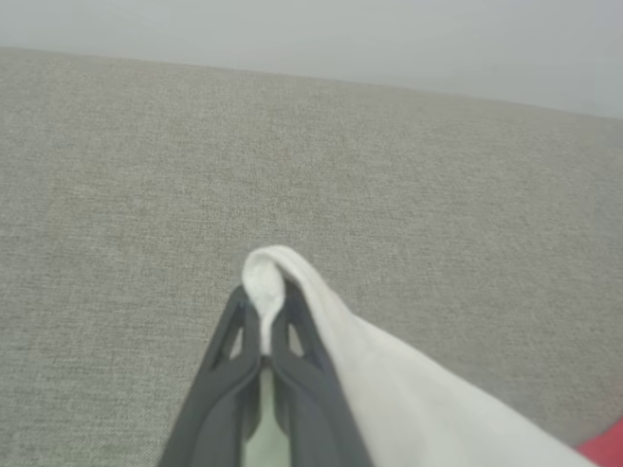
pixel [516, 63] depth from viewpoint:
60 cm
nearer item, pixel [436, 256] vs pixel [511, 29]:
pixel [436, 256]
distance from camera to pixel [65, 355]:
16 cm
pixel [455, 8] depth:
55 cm
